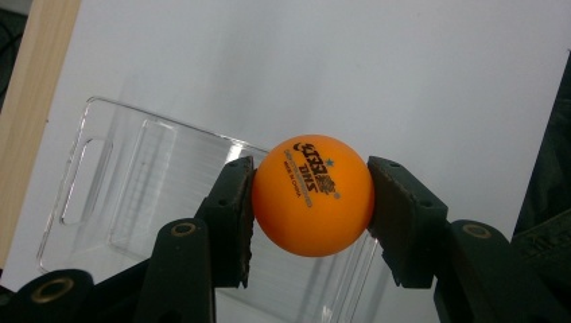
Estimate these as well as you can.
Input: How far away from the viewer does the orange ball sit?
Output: 6.9 centimeters.
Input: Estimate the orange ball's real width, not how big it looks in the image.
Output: 3.3 centimeters.
